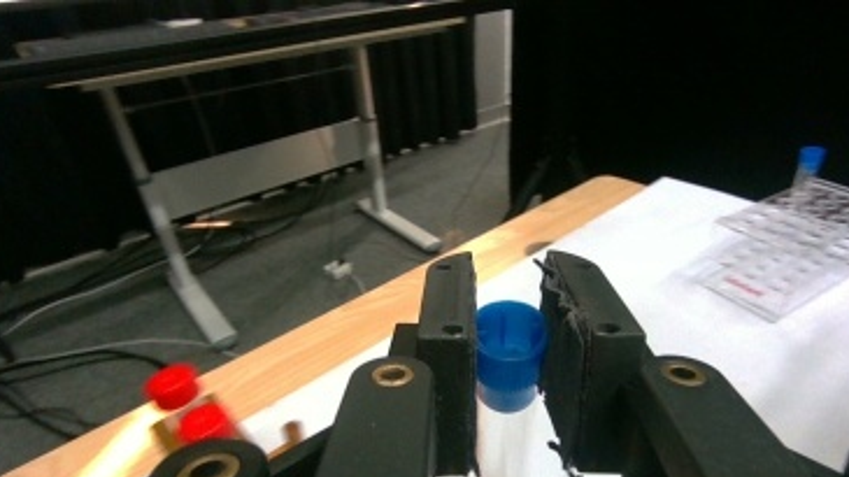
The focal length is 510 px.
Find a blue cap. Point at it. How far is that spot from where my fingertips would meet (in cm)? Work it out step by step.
Where the fingertips would meet: at (503, 313), depth ~ 11.4 cm
Blue cap: at (510, 319), depth ~ 9.8 cm
Forward = object depth - fingertip depth = 9.8 - 11.4 = -1.6 cm
Right of the fingertips ~ 0.0 cm
Down from the fingertips ~ 0.0 cm
Total distance = sqrt(forward**2 + right**2 + down**2) = sqrt((-1.6)**2 + 0.0**2 + 0.0**2) = 1.6 cm
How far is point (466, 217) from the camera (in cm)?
201.8
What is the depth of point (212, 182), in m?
1.598
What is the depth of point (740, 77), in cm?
102.6
